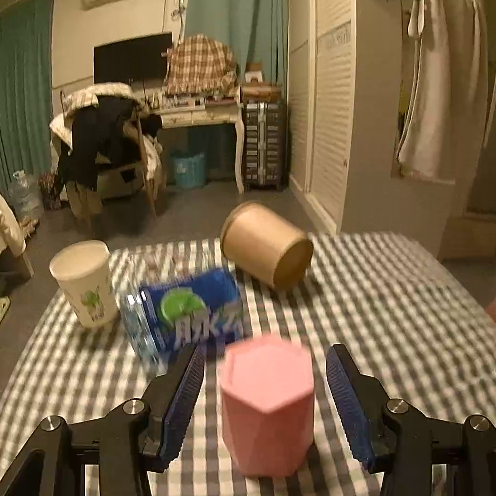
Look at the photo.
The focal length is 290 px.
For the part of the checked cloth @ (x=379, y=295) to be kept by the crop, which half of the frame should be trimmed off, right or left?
left
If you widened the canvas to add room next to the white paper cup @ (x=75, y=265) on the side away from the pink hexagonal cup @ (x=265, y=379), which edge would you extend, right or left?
left
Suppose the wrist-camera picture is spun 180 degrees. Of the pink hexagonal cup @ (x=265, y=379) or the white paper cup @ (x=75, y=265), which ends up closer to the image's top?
the pink hexagonal cup
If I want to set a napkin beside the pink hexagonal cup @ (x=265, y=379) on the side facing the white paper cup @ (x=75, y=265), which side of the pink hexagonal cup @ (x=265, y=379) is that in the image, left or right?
left
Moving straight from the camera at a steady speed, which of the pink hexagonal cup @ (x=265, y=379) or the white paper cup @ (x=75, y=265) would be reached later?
the white paper cup
